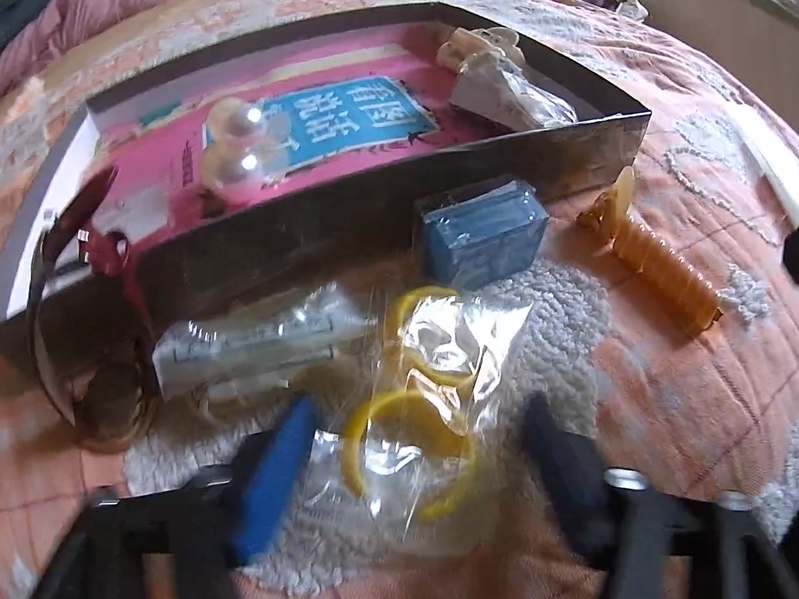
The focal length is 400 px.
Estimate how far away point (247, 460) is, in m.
0.078
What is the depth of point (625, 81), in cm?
25.6
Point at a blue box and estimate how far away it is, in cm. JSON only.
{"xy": [481, 233], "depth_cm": 12.2}
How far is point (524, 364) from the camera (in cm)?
12.6
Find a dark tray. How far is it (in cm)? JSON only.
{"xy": [313, 214], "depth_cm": 11.6}
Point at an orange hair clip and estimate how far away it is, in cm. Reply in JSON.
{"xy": [655, 266], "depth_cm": 14.2}
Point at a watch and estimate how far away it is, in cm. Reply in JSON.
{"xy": [107, 369], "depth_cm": 11.0}
